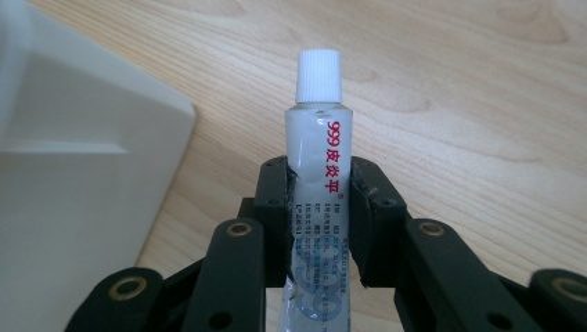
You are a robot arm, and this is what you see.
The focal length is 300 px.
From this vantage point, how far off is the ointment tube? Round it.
0.09 m.
